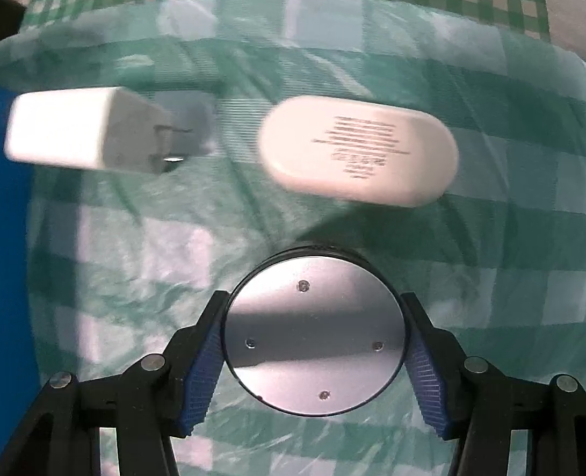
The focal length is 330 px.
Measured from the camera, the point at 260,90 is 0.133 m away.
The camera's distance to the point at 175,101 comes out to 0.137 m.
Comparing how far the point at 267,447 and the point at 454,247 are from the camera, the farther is the point at 267,447.
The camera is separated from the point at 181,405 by 0.070 m.
